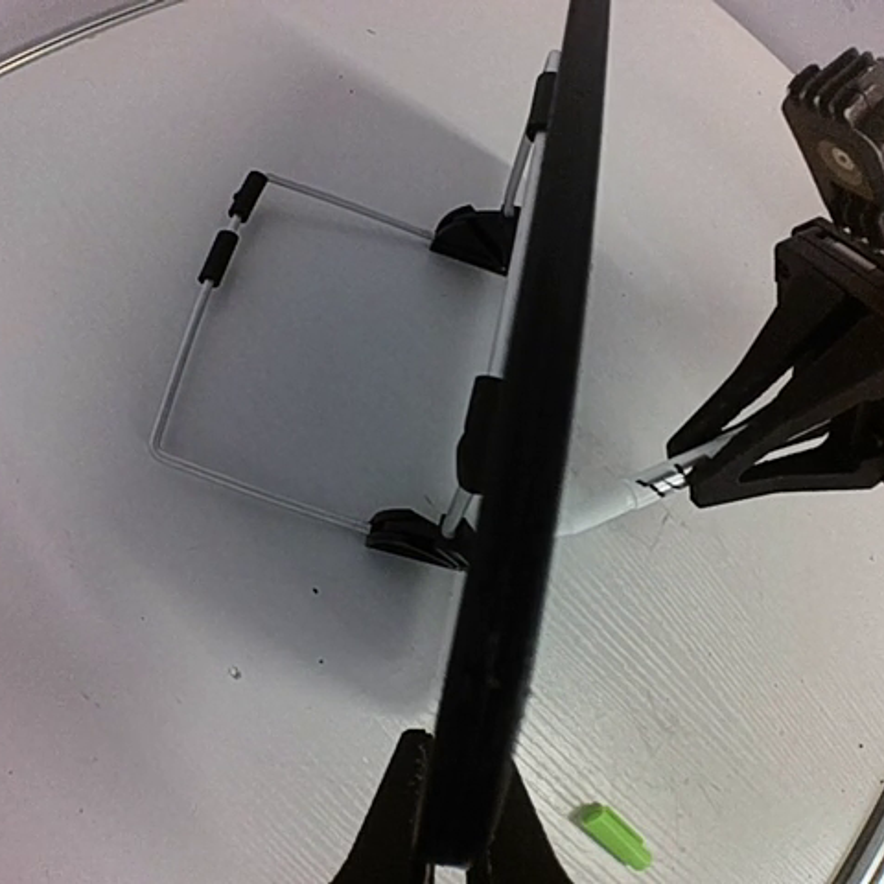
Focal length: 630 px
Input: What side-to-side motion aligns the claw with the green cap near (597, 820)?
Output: Right by 6.1 centimetres.
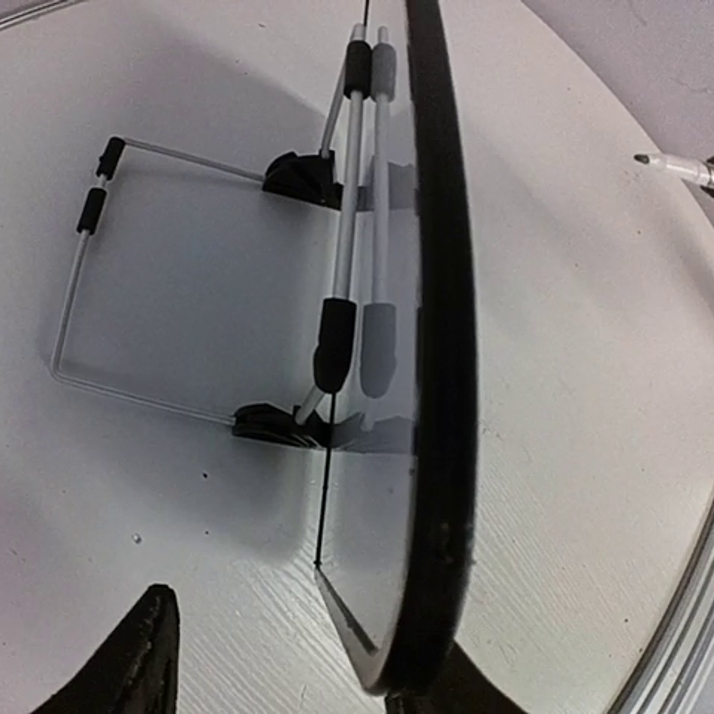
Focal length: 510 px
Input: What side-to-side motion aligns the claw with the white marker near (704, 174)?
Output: Right by 16.9 centimetres.
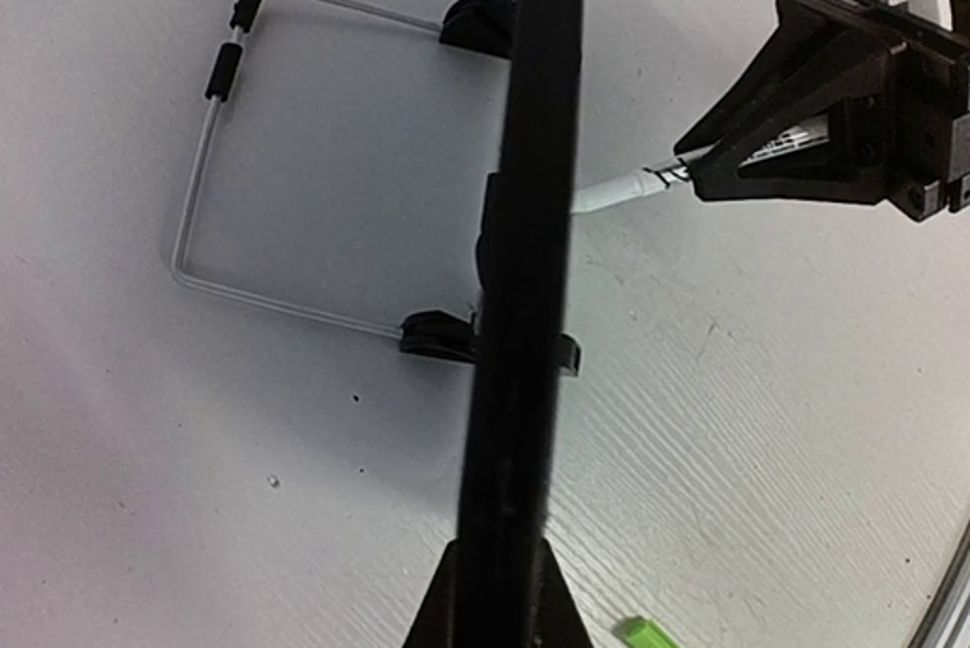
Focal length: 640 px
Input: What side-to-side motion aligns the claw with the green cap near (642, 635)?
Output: Right by 6.0 centimetres.
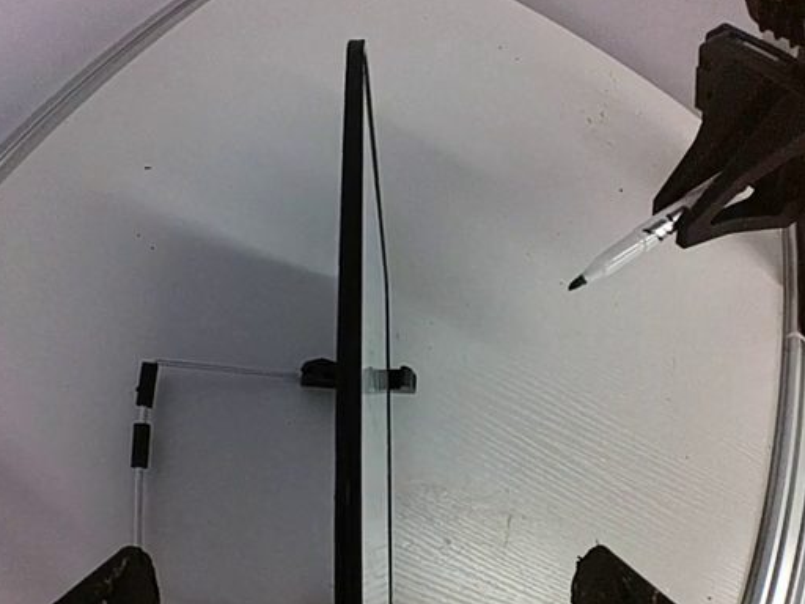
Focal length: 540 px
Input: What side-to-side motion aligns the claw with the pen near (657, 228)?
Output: Right by 10.9 centimetres.
